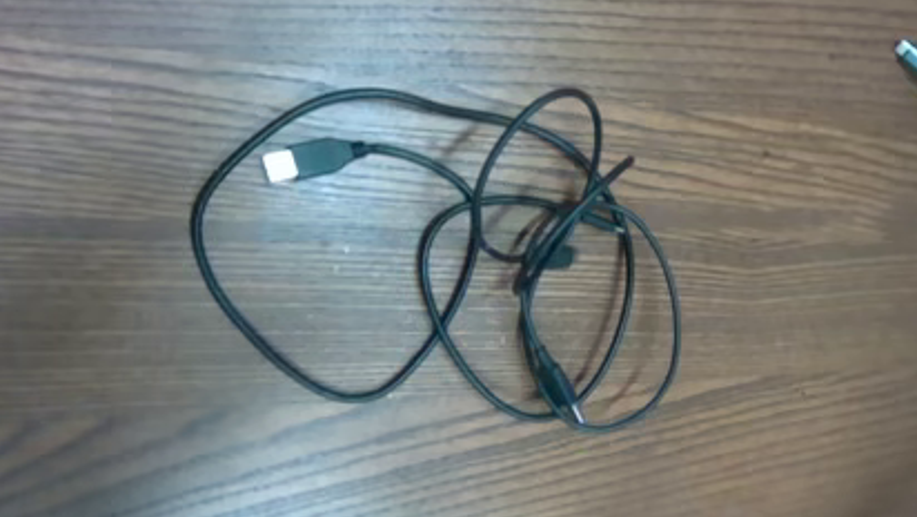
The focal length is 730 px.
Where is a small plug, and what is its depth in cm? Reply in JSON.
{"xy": [319, 157], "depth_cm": 33.8}
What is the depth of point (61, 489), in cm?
33.5
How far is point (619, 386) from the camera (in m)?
0.442
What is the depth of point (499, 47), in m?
0.371
